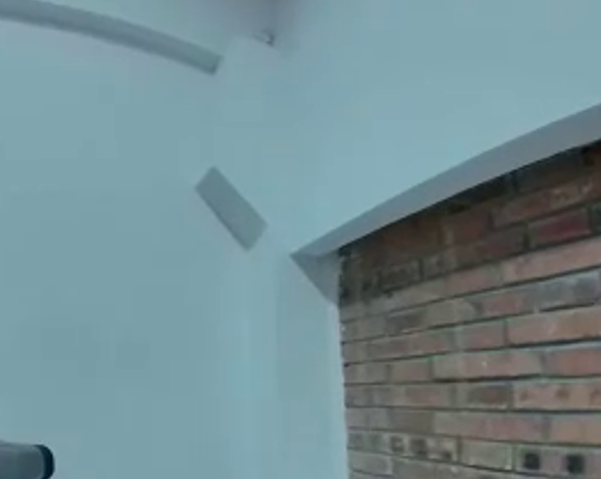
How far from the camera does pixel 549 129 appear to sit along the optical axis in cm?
47.1

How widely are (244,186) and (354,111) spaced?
33.9 centimetres

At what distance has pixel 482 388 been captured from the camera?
56.4 centimetres

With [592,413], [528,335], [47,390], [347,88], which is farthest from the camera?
[347,88]

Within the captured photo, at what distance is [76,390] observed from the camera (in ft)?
2.282

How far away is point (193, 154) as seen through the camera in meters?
1.104

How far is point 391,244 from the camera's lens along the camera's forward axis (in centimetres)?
86.7

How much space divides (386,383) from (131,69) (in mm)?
1231

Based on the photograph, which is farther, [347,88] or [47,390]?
[347,88]

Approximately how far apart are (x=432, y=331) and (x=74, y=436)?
0.851 meters

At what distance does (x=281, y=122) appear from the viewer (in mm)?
1120

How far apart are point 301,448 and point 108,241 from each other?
2.391 ft

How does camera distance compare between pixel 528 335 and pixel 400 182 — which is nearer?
pixel 528 335

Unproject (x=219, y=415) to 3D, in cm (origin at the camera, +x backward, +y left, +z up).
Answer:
(-82.0, 22.4, -44.5)

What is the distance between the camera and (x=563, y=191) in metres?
0.546

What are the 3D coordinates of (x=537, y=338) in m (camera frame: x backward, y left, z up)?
(-0.511, -0.415, -0.150)

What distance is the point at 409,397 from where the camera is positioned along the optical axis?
2.288 feet

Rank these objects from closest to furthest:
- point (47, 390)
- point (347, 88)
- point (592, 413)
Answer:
point (592, 413) → point (47, 390) → point (347, 88)

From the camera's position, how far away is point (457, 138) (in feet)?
1.939

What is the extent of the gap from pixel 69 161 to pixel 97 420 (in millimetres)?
679

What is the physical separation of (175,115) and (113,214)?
15.51 inches

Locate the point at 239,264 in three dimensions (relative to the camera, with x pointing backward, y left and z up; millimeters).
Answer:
(-1036, 178, -70)
